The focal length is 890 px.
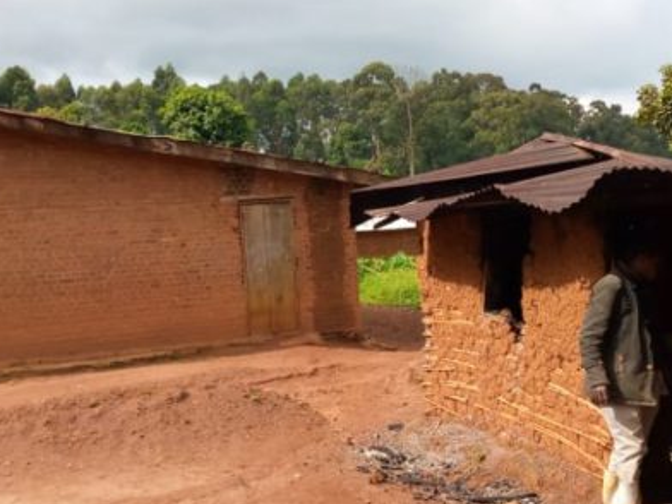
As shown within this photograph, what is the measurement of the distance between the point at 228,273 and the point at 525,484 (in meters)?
7.90

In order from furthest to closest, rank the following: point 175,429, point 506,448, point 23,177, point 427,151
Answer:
point 427,151
point 23,177
point 175,429
point 506,448

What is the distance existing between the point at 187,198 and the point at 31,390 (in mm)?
3857

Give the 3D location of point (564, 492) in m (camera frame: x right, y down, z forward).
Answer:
(1.53, 1.62, 6.10)

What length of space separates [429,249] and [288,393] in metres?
2.73

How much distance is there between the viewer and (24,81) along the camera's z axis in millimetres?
45308

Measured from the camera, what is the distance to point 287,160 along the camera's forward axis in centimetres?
1388

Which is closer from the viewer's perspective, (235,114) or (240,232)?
(240,232)

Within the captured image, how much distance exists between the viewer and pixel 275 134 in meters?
72.5

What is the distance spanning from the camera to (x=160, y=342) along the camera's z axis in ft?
43.1

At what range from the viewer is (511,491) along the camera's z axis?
6.32m

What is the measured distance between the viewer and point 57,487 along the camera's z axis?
709 centimetres

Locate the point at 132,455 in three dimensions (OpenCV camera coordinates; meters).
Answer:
(-1.84, 1.84, 7.92)

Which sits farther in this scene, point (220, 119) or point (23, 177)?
point (220, 119)

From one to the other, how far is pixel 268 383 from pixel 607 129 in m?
67.7

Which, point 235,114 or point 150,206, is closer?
point 150,206

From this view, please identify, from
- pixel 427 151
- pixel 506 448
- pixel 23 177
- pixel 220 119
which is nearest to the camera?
pixel 506 448

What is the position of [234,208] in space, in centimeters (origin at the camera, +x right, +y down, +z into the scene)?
(-158, -67, 1364)

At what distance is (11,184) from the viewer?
1202 centimetres

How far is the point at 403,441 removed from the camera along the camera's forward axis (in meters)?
7.81

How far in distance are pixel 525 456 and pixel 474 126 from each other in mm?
61169

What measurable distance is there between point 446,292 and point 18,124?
6.68 meters

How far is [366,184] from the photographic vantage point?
1441 cm
